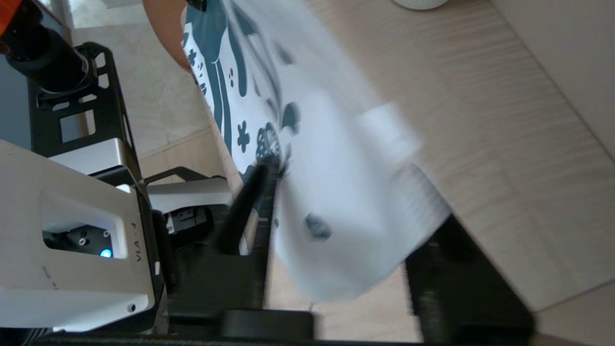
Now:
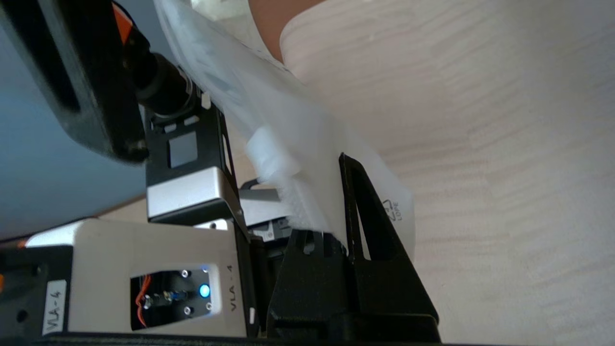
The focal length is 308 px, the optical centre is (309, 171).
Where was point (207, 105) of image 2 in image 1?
[105, 85]
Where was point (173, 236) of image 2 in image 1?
[79, 180]
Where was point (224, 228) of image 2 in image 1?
[127, 191]
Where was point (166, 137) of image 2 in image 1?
[56, 114]
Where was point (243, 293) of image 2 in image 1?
[147, 249]
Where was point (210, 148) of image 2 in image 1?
[109, 123]
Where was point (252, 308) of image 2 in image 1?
[157, 262]
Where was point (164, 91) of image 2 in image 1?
[57, 65]
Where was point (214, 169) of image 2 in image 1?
[115, 140]
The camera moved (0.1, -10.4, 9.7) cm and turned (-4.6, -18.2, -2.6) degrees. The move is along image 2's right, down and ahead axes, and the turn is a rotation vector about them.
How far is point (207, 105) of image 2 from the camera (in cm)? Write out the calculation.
Same point in image 1: (105, 85)
Lens distortion: small
Without the rotation = (105, 85) rotated by (4.6, 18.2, 2.6) degrees = (225, 65)
Shift in y = 65 − 105 = -40 px
Pixels from centre = 65 − 171 = -106 px
Depth = (focal length × move down − pixels from centre × move ahead) ÷ shift = (308 × (-10.4) − (-106) × 9.7) ÷ (-40) = (-3203.2 − (-1028.2)) ÷ (-40) = -2175 ÷ (-40) = 54.4 cm
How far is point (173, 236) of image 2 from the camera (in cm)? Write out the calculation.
Same point in image 1: (79, 180)
Lens distortion: small
Without the rotation = (79, 180) rotated by (4.6, 18.2, 2.6) degrees = (206, 149)
Shift in y = 149 − 236 = -87 px
Pixels from centre = 149 − 171 = -22 px
Depth = (focal length × move down − pixels from centre × move ahead) ÷ shift = (308 × (-10.4) − (-22) × 9.7) ÷ (-87) = (-3203.2 − (-213.4)) ÷ (-87) = -2989.8 ÷ (-87) = 34.4 cm
